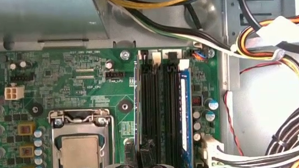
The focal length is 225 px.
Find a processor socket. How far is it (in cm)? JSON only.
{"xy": [80, 150], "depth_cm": 18.2}
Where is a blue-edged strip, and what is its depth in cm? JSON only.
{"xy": [185, 114], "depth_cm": 16.6}
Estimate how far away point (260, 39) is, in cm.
15.1
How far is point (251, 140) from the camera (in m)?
0.207
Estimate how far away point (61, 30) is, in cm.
14.2
